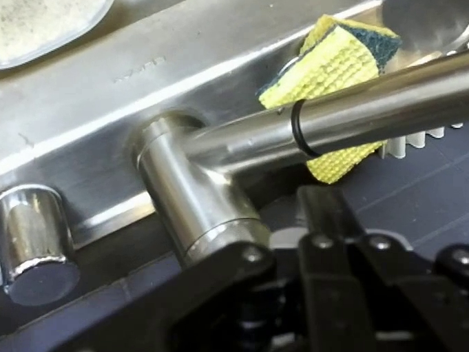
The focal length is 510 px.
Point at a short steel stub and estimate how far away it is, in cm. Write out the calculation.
Location: (33, 240)
Opposite edges: (21, 185), (46, 305)
Size in the image = sqrt((46 - 21)^2 + (305 - 185)^2) = 123 px
True size: about 7.7 cm
Depth = focal length * true size / size in the image = 510 * 7.7 / 123 = 31.9 cm
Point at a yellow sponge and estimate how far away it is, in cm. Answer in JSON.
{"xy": [332, 67], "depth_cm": 30.8}
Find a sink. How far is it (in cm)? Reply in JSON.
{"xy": [206, 64], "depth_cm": 33.5}
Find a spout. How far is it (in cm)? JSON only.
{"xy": [433, 94], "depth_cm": 20.3}
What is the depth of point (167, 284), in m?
0.108
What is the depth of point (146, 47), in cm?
36.0
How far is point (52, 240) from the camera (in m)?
0.296
